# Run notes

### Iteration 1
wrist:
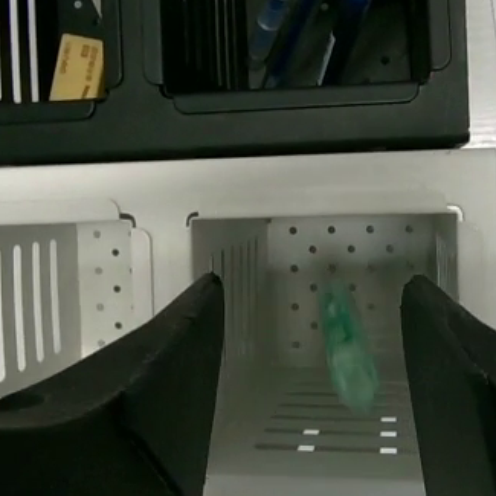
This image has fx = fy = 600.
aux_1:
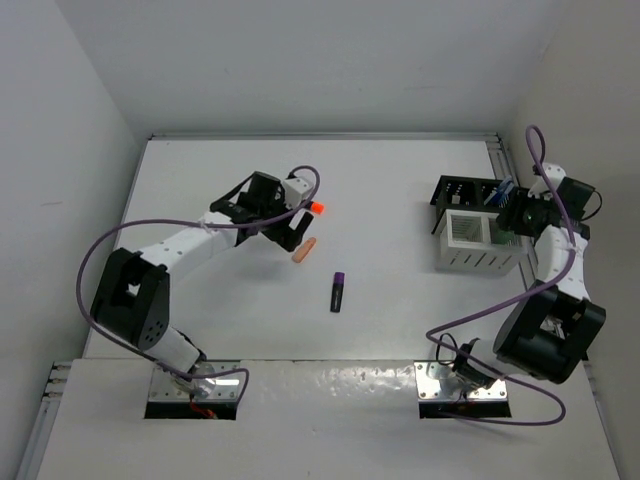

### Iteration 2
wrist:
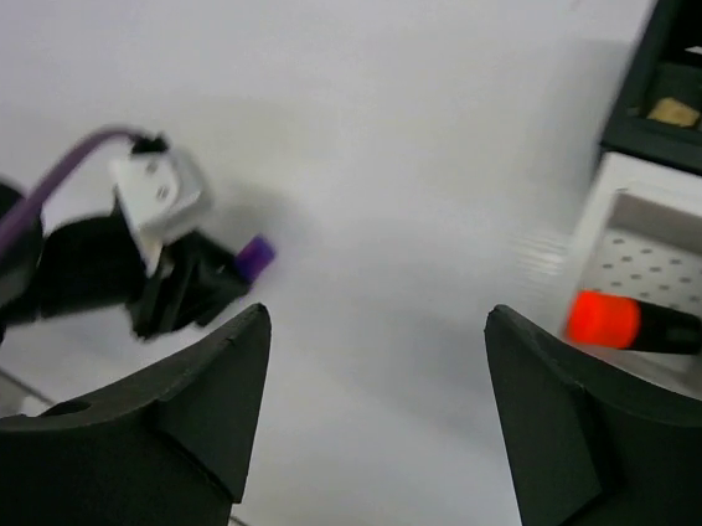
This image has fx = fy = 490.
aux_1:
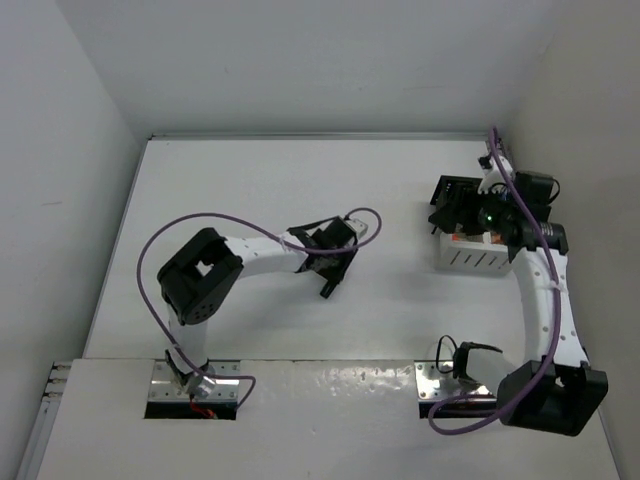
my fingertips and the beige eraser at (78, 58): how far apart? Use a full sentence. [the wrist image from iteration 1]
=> Distance from the claw tips to the beige eraser at (78, 58) is estimated at 18.2 cm.
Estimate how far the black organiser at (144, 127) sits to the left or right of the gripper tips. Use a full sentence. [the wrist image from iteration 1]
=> The side offset from the fingertips to the black organiser at (144, 127) works out to 4.8 cm to the left.
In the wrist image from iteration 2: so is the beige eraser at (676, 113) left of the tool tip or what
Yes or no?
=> No.
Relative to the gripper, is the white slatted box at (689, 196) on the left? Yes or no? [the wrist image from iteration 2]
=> No.
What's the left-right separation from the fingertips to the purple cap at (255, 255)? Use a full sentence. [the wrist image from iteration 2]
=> The left/right gap between the gripper fingers and the purple cap at (255, 255) measures 10.8 cm to the left.
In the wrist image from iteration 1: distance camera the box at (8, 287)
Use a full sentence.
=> Measured from the camera, the box at (8, 287) is 23.0 cm away.
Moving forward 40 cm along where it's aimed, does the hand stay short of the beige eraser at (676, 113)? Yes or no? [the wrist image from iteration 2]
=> No.
